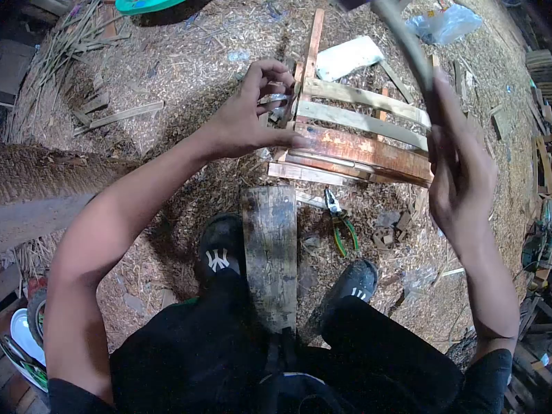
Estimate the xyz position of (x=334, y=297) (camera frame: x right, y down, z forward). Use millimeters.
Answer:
(159, 245, 523)

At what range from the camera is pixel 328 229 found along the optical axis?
0.511 metres

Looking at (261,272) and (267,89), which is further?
(261,272)

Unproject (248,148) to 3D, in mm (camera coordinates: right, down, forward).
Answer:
(-31, -66, 235)

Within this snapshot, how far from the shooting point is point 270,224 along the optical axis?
44.2cm

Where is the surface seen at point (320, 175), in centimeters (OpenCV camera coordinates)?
(10.4, -7.3, 48.5)

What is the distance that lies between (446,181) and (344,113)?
148 millimetres

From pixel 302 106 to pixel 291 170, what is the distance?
243mm

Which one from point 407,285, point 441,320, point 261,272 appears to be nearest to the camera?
point 261,272

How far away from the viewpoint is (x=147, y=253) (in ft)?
1.706

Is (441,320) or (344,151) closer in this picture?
(344,151)

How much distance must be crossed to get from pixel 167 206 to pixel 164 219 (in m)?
0.043

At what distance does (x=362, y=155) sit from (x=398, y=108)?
0.317 ft

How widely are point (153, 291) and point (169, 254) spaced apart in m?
0.155

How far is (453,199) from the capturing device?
0.133 meters

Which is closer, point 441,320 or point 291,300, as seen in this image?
point 291,300

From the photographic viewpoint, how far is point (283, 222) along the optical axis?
1.455ft

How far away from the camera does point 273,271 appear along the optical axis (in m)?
0.460

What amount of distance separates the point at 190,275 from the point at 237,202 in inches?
9.81

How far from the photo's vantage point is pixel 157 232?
488 mm

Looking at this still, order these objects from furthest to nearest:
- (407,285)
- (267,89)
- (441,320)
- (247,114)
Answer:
(441,320), (407,285), (267,89), (247,114)

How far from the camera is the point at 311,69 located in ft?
0.774

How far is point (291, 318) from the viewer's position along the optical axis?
0.481 m
